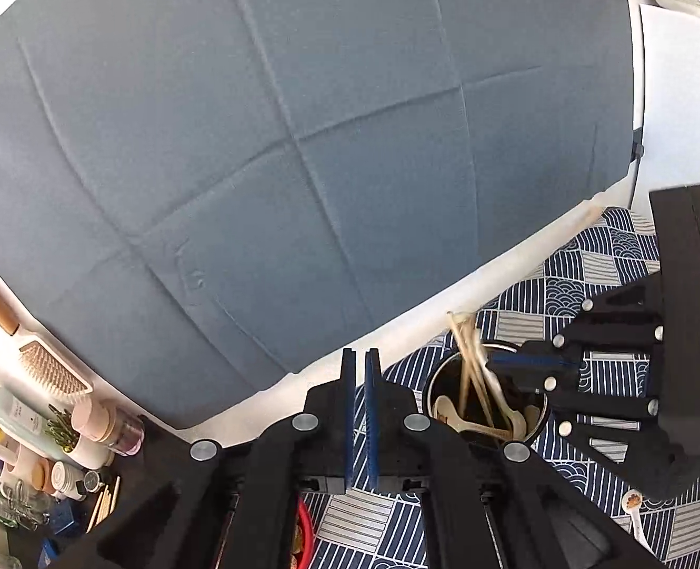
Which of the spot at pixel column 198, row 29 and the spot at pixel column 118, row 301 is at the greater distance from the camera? spot at pixel column 118, row 301
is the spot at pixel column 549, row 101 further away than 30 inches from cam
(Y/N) N
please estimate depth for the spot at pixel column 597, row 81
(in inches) 15.0
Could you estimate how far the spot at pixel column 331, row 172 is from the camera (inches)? 12.6
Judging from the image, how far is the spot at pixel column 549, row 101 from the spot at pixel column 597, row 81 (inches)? 7.3
